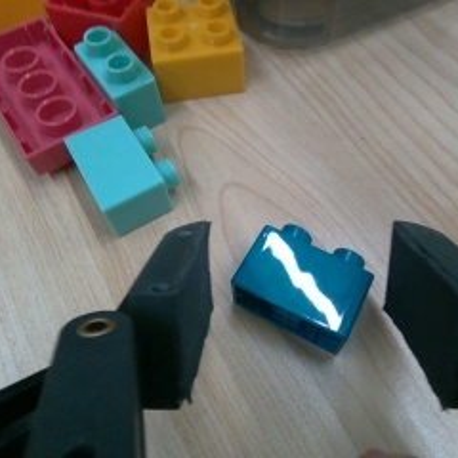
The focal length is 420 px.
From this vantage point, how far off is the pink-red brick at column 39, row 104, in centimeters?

Depth: 14.0 cm.

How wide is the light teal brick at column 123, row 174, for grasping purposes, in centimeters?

Somewhere near 2.0 cm.

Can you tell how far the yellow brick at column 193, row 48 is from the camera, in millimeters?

The camera is 141 mm from the yellow brick at column 193, row 48.

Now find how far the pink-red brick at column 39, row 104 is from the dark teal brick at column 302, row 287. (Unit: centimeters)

About 11.3 cm, straight-line.

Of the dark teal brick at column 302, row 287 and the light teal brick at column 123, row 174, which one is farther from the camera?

the light teal brick

